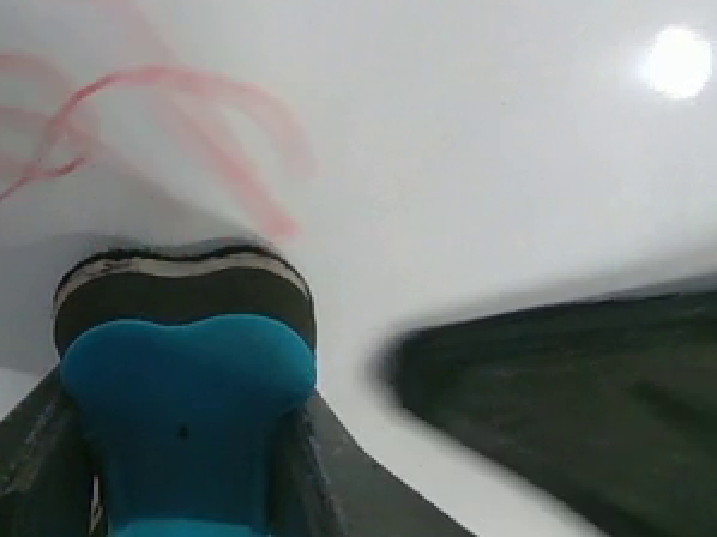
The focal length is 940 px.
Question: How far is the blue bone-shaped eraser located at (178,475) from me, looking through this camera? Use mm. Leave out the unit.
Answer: 127

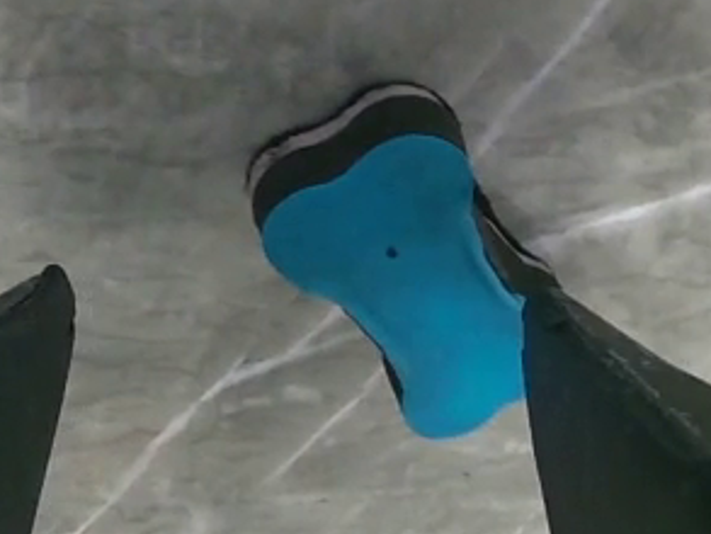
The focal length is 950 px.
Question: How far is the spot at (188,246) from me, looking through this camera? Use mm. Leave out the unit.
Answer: 176

